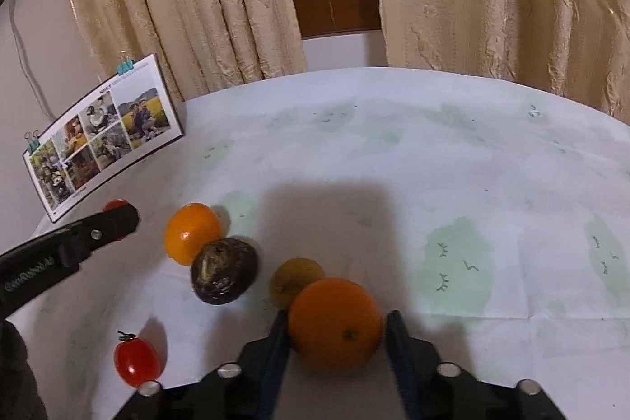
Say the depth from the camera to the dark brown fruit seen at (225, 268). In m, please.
0.139 meters
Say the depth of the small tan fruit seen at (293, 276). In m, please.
0.127 meters
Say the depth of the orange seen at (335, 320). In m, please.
0.099 meters
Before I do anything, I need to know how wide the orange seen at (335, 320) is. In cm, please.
3.7 centimeters
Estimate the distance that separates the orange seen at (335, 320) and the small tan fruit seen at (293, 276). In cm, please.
3.7 centimeters
